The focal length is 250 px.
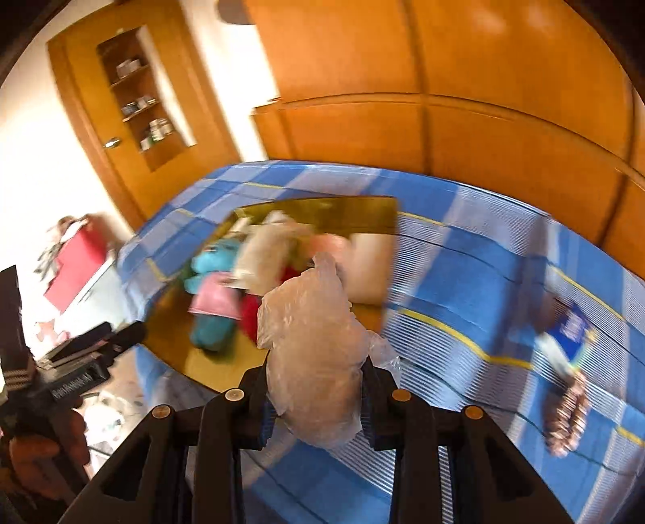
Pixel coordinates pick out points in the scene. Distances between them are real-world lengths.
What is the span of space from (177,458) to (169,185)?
1808mm

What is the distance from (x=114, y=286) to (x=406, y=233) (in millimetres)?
1467

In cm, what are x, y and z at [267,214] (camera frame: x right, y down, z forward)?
(-7.9, -10.7, 37.8)

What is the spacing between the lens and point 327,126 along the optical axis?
481 mm

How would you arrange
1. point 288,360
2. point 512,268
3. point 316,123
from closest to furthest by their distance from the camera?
point 288,360 < point 512,268 < point 316,123

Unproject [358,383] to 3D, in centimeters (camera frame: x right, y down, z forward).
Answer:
(1.7, 4.1, 9.3)

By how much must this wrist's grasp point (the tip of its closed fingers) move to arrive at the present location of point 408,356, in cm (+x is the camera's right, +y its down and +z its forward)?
(7.9, 2.8, 7.1)

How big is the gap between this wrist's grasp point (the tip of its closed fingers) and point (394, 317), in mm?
126

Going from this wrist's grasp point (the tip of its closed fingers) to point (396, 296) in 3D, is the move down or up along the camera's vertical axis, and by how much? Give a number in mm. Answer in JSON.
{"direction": "up", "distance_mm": 22}

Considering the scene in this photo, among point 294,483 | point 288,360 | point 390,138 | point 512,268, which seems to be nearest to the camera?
point 288,360

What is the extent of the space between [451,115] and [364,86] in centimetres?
17.1

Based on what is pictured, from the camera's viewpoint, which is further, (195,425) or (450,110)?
(450,110)

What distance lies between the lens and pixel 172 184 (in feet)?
4.62

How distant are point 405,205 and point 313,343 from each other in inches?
12.46

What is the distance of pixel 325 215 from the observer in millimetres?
342

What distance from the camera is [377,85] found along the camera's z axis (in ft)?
1.09

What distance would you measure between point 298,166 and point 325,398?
0.57 metres

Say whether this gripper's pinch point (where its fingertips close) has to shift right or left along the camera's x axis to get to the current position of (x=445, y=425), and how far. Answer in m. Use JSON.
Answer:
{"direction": "right", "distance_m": 0.042}

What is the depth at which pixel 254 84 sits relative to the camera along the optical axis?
1.06 m

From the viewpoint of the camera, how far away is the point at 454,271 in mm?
244

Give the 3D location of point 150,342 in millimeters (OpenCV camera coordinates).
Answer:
(-210, 77, 255)

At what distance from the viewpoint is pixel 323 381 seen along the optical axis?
0.298 ft

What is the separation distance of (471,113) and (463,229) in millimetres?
199

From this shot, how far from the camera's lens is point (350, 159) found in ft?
1.68

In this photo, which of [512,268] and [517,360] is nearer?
[517,360]

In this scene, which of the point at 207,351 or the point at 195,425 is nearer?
the point at 195,425

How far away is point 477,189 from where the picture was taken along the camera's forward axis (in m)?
0.32
